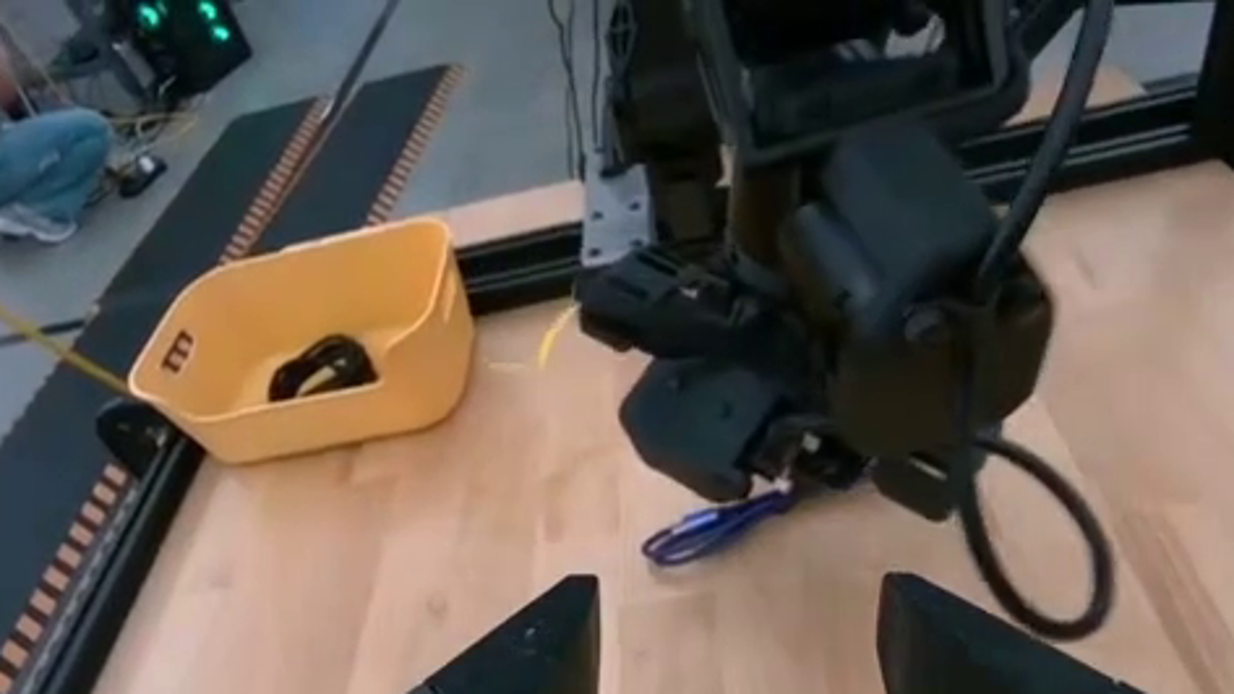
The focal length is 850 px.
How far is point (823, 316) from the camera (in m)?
0.22
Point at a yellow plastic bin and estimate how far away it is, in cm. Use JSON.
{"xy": [369, 285], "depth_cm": 60.2}
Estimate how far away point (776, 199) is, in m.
0.24
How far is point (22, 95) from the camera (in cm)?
302.9
